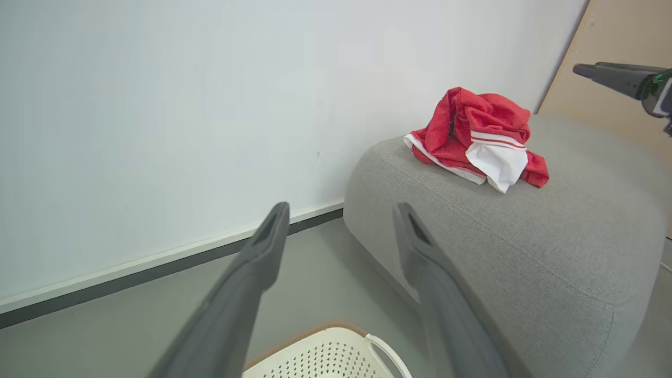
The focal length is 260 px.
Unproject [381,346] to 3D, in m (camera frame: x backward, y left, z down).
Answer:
(-0.389, -0.072, 0.247)

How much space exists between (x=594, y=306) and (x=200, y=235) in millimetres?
721

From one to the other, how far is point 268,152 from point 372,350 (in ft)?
1.488

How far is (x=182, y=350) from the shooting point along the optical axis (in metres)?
0.056

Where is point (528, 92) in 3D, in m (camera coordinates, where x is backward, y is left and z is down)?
(-1.182, -0.890, -0.450)

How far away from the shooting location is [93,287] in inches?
20.21

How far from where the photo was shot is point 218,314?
6.6cm

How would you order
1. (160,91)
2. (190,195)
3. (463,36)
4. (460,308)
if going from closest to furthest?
(460,308) → (160,91) → (190,195) → (463,36)

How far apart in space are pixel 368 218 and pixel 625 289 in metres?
0.418

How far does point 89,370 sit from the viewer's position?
1.355 ft

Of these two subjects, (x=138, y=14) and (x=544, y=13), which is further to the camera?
(x=544, y=13)

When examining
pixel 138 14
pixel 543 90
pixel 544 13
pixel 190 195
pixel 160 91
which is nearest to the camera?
pixel 138 14

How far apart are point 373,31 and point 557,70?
3.988ft

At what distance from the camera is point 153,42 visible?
0.402 metres

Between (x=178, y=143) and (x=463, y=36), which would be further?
(x=463, y=36)

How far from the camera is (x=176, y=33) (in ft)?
1.356

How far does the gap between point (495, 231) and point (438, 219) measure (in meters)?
0.091

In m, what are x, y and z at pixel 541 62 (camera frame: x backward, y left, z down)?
(-1.112, -0.901, -0.556)

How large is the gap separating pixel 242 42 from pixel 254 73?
0.055 metres

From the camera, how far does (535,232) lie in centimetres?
38.0

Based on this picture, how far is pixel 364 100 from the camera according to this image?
2.251 ft

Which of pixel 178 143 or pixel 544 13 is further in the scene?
pixel 544 13

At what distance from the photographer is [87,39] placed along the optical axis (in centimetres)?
35.7
